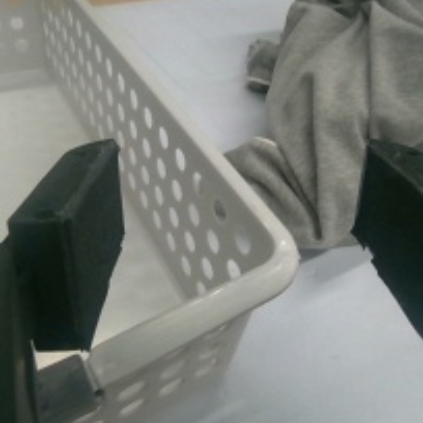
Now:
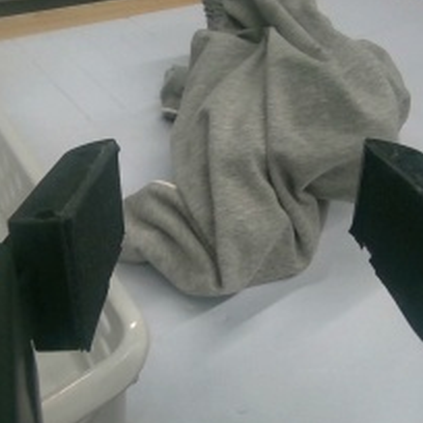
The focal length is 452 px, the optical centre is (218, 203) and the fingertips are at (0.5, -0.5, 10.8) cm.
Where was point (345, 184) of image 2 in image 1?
out of view
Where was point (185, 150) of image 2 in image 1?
[284, 112]
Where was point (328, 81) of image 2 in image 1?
out of view
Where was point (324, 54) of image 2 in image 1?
out of view
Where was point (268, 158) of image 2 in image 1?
[371, 122]
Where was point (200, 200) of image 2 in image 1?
[301, 157]
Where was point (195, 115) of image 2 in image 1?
[295, 79]
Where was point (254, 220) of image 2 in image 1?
[353, 180]
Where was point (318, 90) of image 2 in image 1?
out of view
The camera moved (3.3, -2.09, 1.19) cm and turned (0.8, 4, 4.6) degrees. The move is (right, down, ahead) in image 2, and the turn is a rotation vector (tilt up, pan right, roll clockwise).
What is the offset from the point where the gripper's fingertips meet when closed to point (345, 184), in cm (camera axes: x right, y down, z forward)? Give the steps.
Same point in image 1: out of view, so can't triangulate
Estimated depth ≈ 23.7 cm
Right of the camera = (x - centre x) · depth / focal length = (345 - 218) · 23.7 / 452 = 6.7 cm
Down from the camera = (y - centre y) · depth / focal length = (184 - 203) · 23.7 / 452 = -1.0 cm
From the fingertips = (right, down, depth) - fingertips = (6.7, -1.0, 23.7) - (0.5, -0.5, 10.8) = (6.2, -0.5, 12.9) cm
Between the fingers? no
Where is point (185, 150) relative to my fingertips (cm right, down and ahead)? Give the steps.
Same point in image 1: (284, 112)
Lens distortion: small
Without the rotation = (284, 112) rotated by (-0.8, -4, -4.6) degrees = (245, 115)
Shift in x = 245 - 185 = 60 px
Pixels from centre = 245 - 218 = 27 px
Depth = (focal length · move right - pixels from centre · move ahead) / shift = (452 · 3.3 - 27 · 1.19) / 60 = (1491.6 - 32.13) / 60 = 1459.47 / 60 = 24.3 cm
Right of the camera = (x - centre x) · depth / focal length = (185 - 218) · 24.3 / 452 = -1.8 cm
Down from the camera = (y - centre y) · depth / focal length = (150 - 203) · 24.3 / 452 = -2.8 cm
From the fingertips = (right, down, depth) - fingertips = (-1.8, -2.8, 24.3) - (0.5, -0.5, 10.8) = (-2.3, -2.3, 13.5) cm
Between the fingers? no
